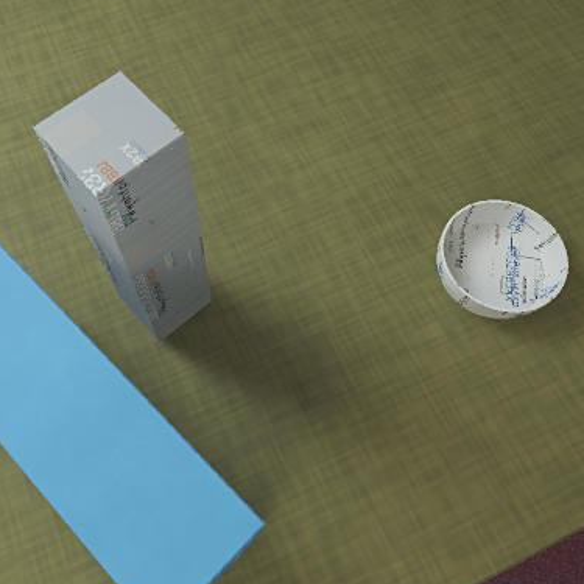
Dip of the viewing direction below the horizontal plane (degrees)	66 deg
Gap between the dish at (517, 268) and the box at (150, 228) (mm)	167 mm
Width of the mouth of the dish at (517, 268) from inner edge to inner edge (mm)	86 mm
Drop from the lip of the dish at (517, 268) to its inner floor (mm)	24 mm
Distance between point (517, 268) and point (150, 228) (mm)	292 mm
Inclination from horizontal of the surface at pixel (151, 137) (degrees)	0 deg
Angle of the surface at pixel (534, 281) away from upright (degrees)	89 deg
